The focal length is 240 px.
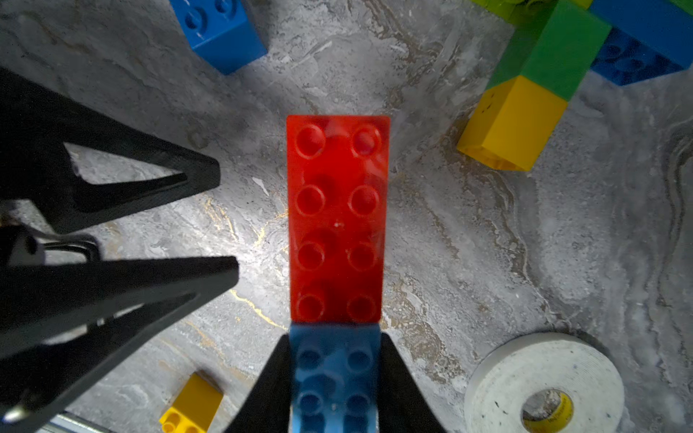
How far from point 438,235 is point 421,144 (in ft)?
0.21

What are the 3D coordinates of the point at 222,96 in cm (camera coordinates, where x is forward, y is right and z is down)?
(16.2, -7.5, -7.2)

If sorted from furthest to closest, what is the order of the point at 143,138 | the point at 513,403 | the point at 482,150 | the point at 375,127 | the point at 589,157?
the point at 513,403 → the point at 589,157 → the point at 482,150 → the point at 143,138 → the point at 375,127

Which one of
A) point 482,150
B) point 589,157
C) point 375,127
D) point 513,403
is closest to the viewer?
point 375,127

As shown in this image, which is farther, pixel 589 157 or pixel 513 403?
pixel 513 403

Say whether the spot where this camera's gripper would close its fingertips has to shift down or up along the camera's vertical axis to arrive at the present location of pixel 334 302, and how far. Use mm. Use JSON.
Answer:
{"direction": "up", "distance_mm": 22}

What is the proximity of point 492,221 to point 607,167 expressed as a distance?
0.09 meters

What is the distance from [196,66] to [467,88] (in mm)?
178

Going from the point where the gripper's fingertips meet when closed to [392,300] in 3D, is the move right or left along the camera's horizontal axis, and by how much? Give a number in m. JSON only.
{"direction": "right", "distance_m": 0.043}

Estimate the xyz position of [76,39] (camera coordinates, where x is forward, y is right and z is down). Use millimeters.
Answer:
(155, -166, -103)

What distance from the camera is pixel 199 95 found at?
0.16 meters

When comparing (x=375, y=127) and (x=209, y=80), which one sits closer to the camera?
(x=375, y=127)

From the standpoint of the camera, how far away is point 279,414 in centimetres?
7.2

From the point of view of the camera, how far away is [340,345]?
0.08 m

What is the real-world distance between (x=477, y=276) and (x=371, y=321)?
141 millimetres

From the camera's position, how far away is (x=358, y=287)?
8.1cm

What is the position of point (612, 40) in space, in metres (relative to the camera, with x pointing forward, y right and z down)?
(0.133, 0.152, -0.087)

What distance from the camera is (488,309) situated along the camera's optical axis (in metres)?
0.19

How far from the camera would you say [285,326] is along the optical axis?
192 mm

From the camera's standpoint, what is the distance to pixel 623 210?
0.577ft

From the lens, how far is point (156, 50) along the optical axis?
156 mm

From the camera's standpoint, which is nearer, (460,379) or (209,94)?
(209,94)

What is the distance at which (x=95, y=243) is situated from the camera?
18.0 cm

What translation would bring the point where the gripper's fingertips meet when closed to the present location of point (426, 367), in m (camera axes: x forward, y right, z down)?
(0.104, 0.074, 0.068)

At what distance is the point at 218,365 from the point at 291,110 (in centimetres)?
19.5

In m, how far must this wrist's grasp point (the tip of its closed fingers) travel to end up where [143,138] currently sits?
0.12

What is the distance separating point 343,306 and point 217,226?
0.432 ft
